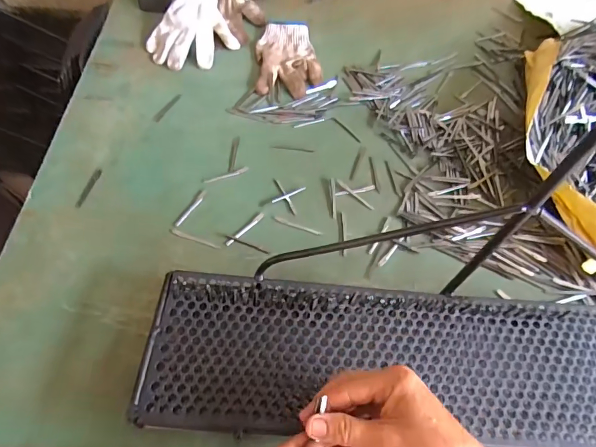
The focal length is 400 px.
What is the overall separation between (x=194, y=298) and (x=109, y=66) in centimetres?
49.2

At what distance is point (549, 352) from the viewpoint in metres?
0.406

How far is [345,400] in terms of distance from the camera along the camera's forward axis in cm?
30.7

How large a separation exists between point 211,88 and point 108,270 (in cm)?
35.1

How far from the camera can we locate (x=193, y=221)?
53.2cm

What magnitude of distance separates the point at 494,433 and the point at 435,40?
70.3 centimetres

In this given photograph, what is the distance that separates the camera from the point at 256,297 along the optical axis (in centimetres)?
41.5

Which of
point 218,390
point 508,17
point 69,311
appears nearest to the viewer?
point 218,390

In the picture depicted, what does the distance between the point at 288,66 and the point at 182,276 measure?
1.450 ft

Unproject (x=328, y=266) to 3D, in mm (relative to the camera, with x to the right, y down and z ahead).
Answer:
(38, 54, 507)

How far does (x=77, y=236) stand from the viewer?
1.677 feet

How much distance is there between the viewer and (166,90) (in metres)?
0.658

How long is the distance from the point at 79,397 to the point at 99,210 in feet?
0.767

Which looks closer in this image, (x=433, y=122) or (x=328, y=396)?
(x=328, y=396)

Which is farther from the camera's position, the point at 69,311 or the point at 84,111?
the point at 84,111

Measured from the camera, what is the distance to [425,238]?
54.3 centimetres

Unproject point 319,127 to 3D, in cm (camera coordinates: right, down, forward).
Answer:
(3.4, -15.2, 63.6)

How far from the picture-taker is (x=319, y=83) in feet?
2.272

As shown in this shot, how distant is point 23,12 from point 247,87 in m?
0.958

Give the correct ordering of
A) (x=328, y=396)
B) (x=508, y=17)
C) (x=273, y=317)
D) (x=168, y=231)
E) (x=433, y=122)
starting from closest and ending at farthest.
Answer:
(x=328, y=396) < (x=273, y=317) < (x=168, y=231) < (x=433, y=122) < (x=508, y=17)

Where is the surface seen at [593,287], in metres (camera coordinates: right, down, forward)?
(0.385, 0.084, 0.520)

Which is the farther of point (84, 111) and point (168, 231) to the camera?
point (84, 111)

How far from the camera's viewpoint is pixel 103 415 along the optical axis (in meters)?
0.413
